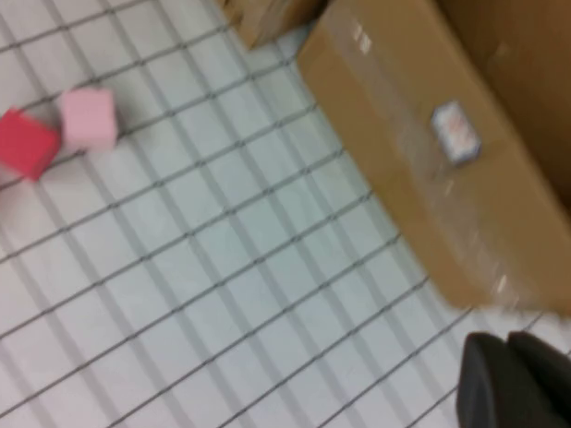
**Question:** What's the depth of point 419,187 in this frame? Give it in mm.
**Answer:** 445mm.

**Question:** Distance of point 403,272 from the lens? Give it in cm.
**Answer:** 51.3cm.

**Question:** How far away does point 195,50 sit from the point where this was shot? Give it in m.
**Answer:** 0.481m.

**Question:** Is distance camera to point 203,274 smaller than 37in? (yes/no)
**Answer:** Yes.

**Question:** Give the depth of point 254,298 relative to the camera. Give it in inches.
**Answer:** 18.1in.

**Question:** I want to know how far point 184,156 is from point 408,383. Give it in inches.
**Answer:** 10.9in.

